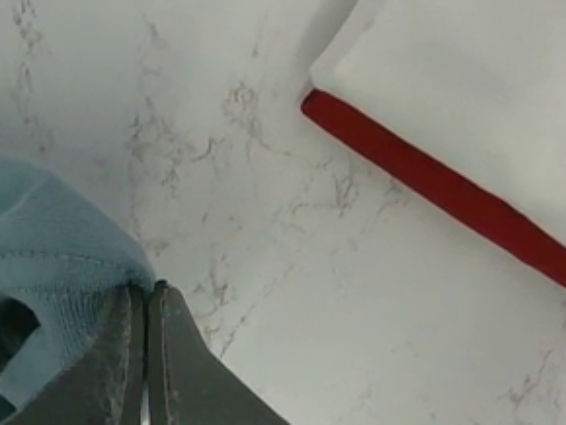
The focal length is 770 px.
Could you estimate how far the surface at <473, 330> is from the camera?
About 41.2 cm.
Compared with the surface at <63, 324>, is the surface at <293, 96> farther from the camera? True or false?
True.
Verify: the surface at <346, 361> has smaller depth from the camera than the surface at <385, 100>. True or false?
False.
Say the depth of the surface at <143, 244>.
About 34.9 cm.
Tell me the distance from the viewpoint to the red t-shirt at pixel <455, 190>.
About 37.6 cm.
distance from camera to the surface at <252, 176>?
About 36.4 cm.
